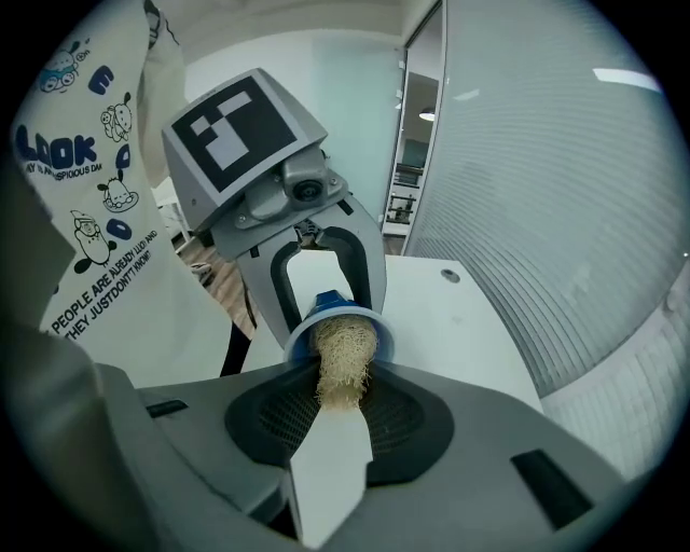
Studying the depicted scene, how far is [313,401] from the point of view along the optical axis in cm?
7.0

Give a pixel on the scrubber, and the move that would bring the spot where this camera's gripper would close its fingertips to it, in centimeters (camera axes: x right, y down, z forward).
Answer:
(343,367), offset (0.6, -1.0, -3.7)

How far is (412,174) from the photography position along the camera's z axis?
1.772 metres

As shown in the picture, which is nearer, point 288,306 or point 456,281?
point 288,306

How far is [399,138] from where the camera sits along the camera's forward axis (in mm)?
1327

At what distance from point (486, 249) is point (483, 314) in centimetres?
24.1

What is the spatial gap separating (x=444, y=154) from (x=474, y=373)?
2.952ft

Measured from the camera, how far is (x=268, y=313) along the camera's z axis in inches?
4.67

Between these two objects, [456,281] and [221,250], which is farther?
[456,281]

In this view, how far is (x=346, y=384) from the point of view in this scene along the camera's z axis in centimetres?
6.7

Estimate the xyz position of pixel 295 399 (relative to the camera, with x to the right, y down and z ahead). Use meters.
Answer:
(-0.020, 0.051, 0.055)

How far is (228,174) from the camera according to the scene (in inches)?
3.02

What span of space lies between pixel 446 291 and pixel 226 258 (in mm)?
461

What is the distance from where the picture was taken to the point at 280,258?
0.121 m

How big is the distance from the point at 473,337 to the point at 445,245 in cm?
50.9

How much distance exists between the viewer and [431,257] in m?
0.797

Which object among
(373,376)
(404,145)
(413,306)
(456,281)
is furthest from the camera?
(404,145)

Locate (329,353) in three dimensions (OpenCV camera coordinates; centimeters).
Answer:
(-0.8, 3.8, 7.4)
